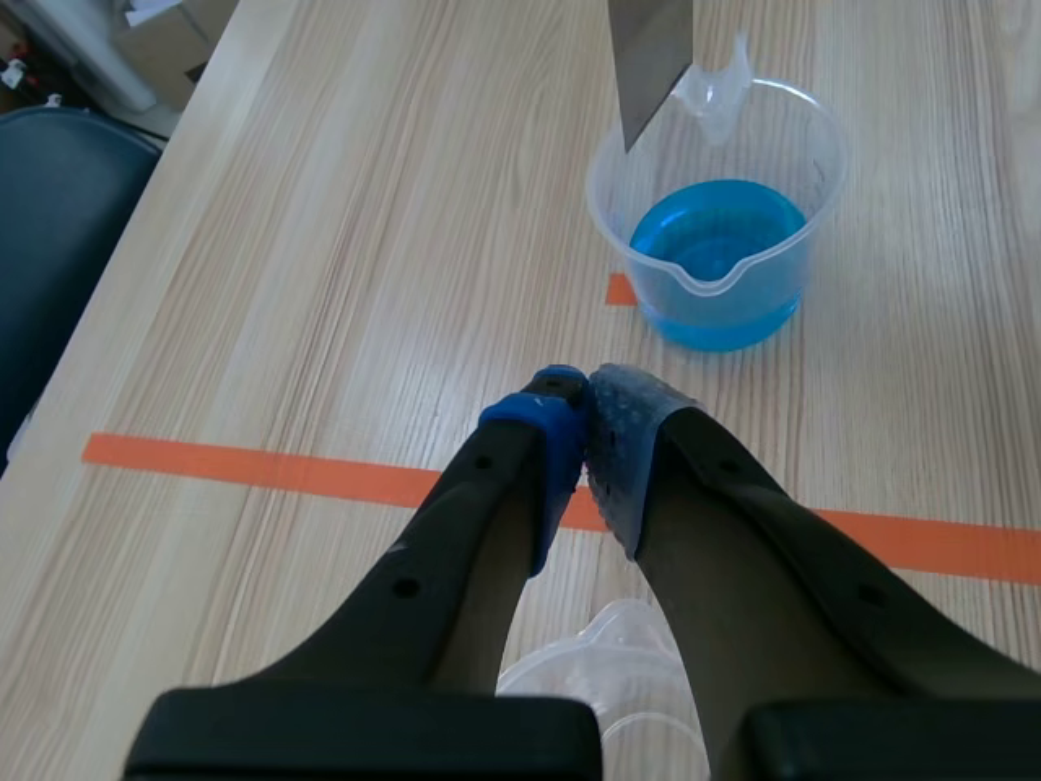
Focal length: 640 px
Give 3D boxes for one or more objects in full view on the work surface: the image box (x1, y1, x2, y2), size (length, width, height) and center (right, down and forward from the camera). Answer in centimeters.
clear plastic measuring cup: [587, 73, 847, 350], [9.0, 9.0, 8.8], [8.3, -6.5, 27.3] cm

